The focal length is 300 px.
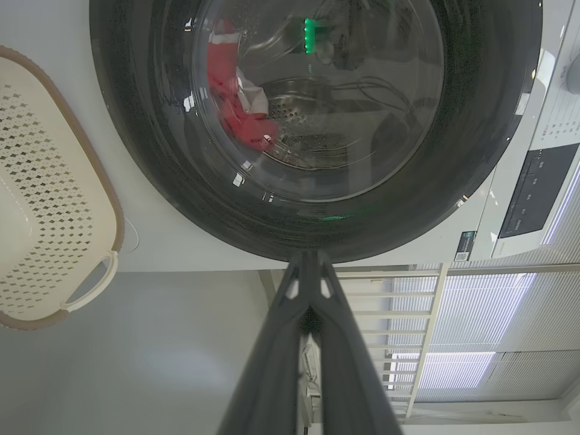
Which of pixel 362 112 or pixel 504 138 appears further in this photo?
pixel 362 112

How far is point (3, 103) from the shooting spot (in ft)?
1.214

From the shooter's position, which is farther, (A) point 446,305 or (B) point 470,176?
(A) point 446,305

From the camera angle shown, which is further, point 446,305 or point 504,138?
point 446,305

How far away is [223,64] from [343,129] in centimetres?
18.8

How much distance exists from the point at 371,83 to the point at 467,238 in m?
0.286

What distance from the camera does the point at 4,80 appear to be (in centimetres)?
34.2

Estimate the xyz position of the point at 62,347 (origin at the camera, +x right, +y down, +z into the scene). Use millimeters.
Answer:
(-379, 218, 501)

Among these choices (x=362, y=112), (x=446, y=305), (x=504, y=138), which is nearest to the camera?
(x=504, y=138)

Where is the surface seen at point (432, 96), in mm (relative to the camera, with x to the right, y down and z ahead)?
(172, -145, 336)

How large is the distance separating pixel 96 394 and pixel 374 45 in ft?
2.460

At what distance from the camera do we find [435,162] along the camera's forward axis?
0.355 meters

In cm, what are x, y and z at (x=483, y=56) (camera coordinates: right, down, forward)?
(20.1, -16.7, 28.2)

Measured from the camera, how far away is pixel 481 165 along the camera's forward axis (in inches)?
13.08

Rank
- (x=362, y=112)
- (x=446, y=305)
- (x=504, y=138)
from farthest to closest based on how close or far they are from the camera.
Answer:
(x=446, y=305), (x=362, y=112), (x=504, y=138)

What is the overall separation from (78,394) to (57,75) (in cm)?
51.9

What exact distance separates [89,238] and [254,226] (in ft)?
0.842

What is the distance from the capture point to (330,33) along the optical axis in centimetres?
37.0

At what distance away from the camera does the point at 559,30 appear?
281mm

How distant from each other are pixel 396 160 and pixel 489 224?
0.644 feet

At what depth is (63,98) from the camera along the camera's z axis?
0.382m

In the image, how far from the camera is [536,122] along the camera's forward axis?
340mm

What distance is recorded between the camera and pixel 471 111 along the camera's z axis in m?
0.313
